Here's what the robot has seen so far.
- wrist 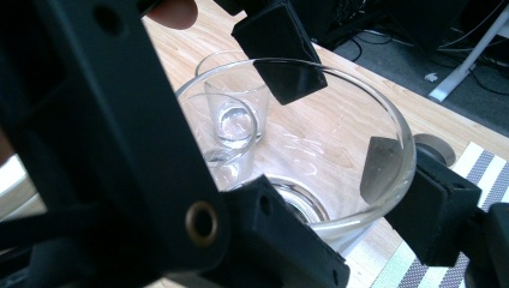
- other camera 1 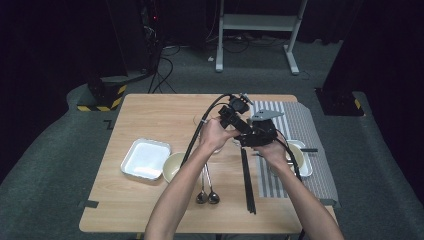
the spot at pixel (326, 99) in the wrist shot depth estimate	0.111 meters
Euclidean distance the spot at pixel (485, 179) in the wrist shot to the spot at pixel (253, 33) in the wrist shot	0.314 meters
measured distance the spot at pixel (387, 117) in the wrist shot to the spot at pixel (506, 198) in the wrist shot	0.269 meters
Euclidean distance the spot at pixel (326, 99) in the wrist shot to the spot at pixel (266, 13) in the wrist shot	0.048 meters
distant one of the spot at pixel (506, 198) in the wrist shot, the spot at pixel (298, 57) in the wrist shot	the spot at pixel (506, 198) in the wrist shot
